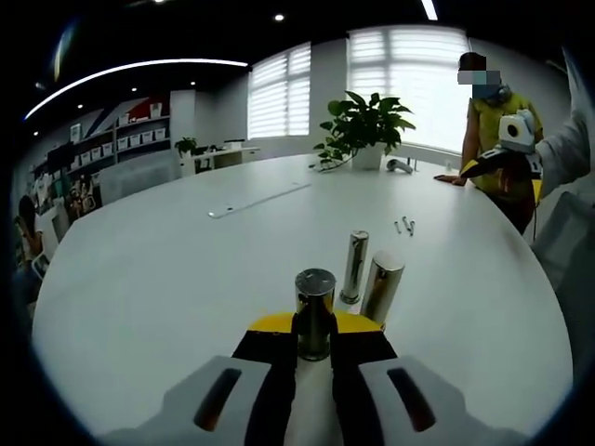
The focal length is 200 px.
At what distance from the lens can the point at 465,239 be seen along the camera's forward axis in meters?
0.251

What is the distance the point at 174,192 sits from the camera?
512 millimetres

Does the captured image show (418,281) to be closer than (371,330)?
No

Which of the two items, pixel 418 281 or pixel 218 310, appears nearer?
pixel 218 310

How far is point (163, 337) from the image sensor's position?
103mm

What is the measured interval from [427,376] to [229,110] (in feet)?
16.707

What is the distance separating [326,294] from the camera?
0.280 feet

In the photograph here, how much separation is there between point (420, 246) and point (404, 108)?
71.9 centimetres

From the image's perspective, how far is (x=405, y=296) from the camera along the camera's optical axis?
6.21 inches

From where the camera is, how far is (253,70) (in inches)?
120.82

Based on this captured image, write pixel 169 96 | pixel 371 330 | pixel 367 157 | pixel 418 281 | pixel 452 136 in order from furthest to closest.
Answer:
pixel 169 96 > pixel 452 136 > pixel 367 157 > pixel 418 281 > pixel 371 330

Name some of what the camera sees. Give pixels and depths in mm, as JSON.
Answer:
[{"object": "metal pin", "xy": [315, 289], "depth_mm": 86}]

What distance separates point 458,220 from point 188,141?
3.234m

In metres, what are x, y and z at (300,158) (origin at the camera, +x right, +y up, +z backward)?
(-0.063, 0.406, -1.129)

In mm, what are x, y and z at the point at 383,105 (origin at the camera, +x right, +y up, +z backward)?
(310, 520, -690)

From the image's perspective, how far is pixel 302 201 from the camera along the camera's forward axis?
40.3cm

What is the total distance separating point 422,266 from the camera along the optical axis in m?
0.198

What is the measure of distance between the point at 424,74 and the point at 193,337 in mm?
2733
